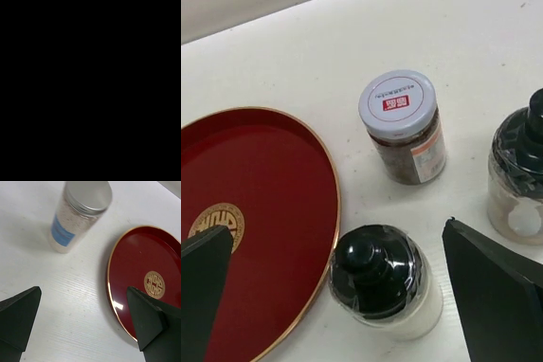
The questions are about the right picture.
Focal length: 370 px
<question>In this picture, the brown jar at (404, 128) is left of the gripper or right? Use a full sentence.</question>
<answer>Relative to the gripper, the brown jar at (404, 128) is on the right.</answer>
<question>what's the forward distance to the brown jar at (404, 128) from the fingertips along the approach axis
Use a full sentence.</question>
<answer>Measured along the approach axis, the fingertips are short of the brown jar at (404, 128) by 0.132 m.</answer>
